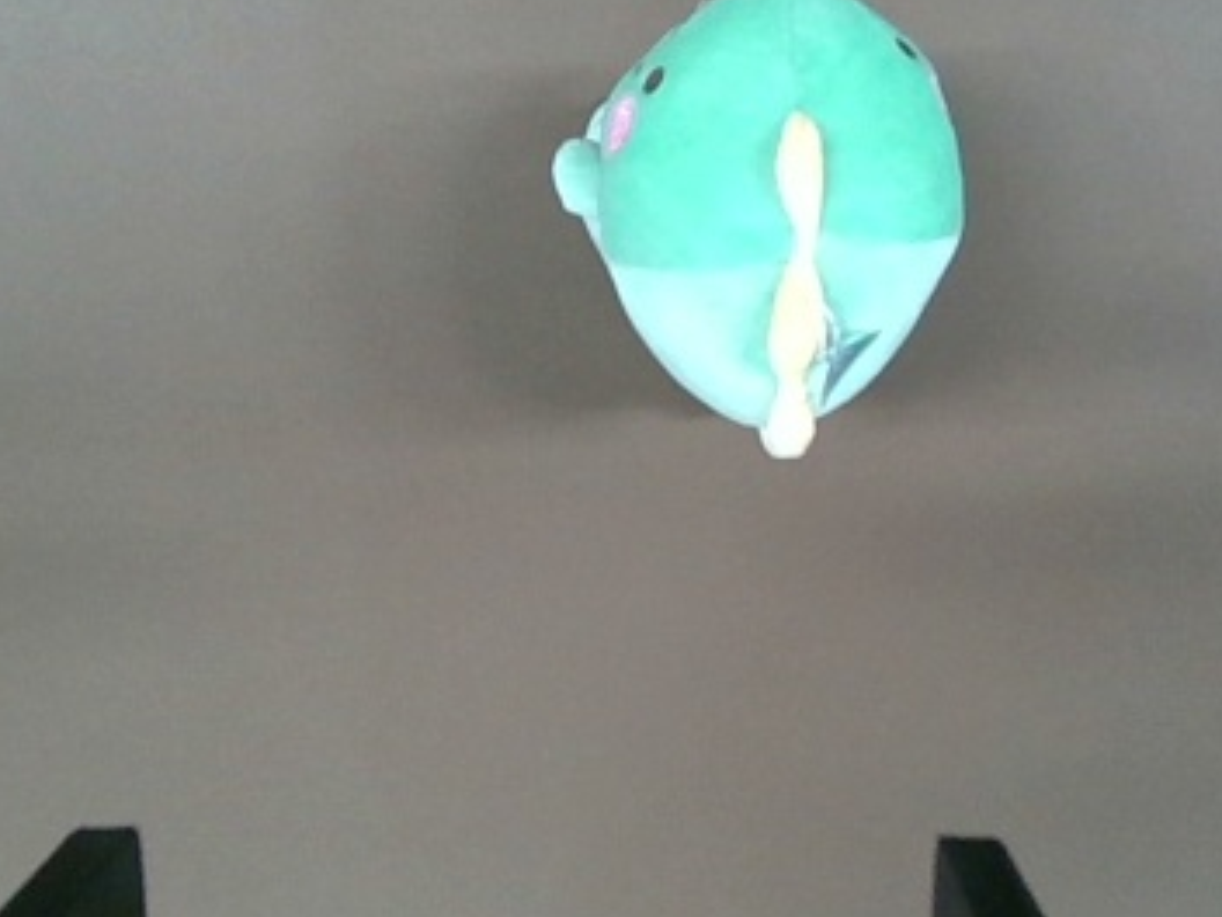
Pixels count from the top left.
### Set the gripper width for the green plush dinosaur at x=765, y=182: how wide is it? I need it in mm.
105mm

